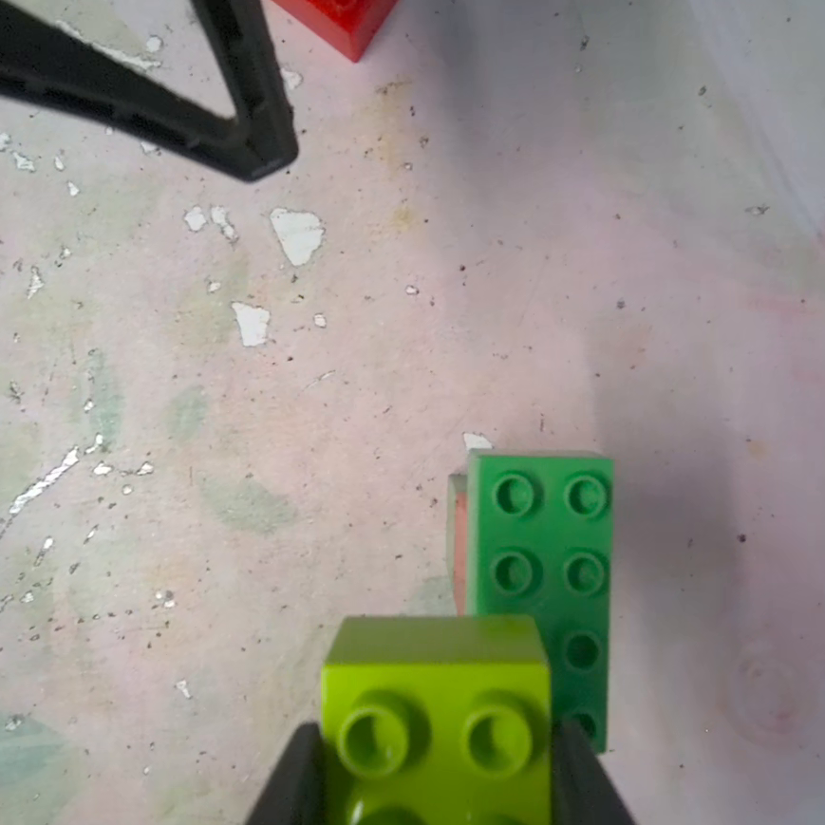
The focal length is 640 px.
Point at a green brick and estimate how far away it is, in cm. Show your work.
Position in the image: (434, 684)
Opposite edges: (325, 775), (550, 774)
Size in pixels = sqrt((550 - 325)**2 + (775 - 774)**2) = 225 px
Actual size ~ 2.9 cm
Depth = focal length * actual size / size in pixels = 640 * 2.9 / 225 = 8.2 cm
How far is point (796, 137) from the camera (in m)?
0.251
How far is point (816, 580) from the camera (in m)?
0.249
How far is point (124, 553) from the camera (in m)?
0.237
